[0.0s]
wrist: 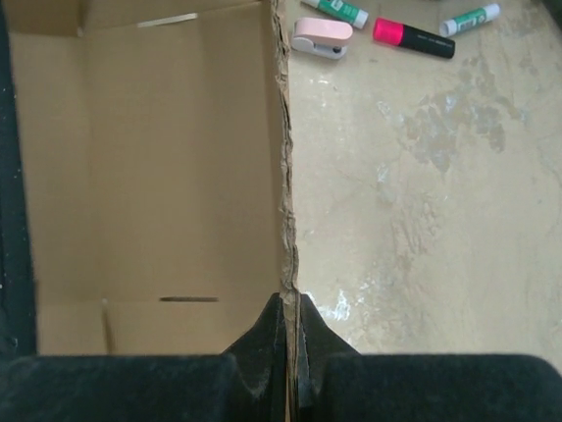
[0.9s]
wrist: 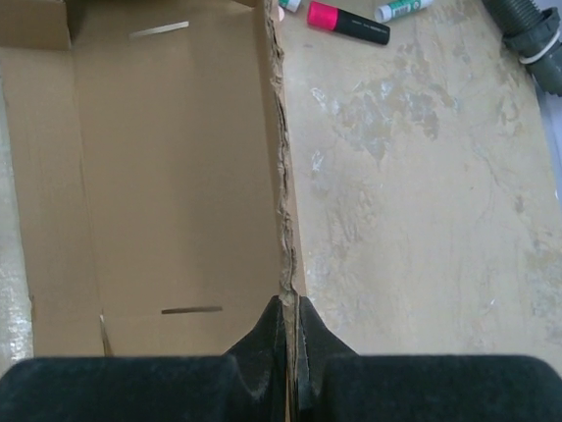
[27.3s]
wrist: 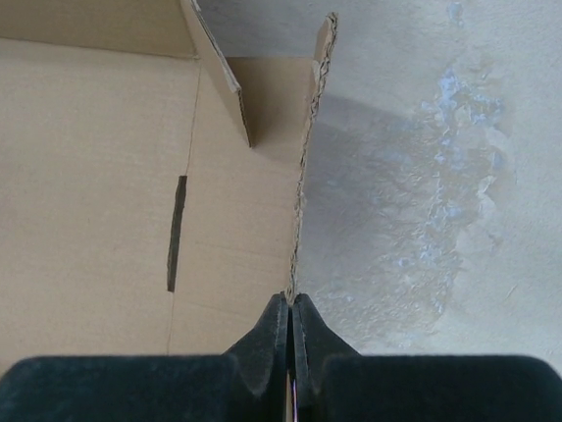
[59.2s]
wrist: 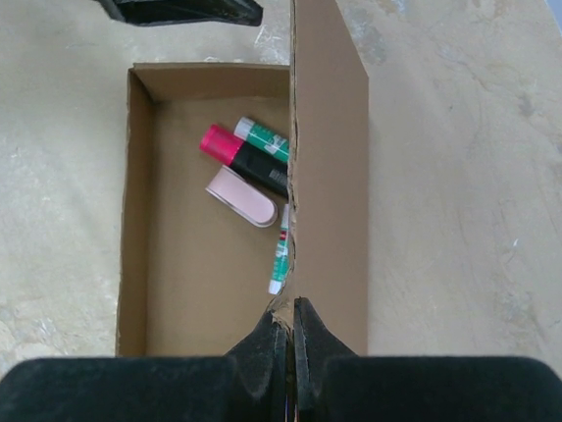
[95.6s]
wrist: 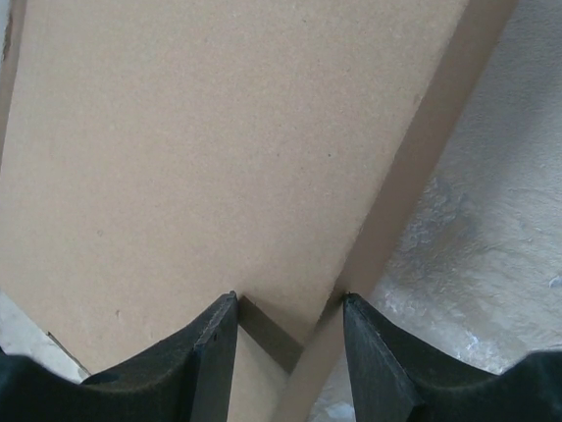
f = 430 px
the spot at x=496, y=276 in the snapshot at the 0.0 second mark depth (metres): 0.494
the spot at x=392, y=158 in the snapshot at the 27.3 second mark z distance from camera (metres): 0.246
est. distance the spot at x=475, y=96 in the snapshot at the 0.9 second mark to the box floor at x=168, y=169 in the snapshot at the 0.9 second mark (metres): 0.410
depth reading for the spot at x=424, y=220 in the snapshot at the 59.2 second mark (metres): 0.404
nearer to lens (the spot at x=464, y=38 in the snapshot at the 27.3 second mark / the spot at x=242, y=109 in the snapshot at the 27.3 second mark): spot at x=242, y=109 in the snapshot at the 27.3 second mark
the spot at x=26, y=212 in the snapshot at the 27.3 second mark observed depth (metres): 0.240
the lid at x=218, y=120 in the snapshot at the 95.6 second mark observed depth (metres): 0.146
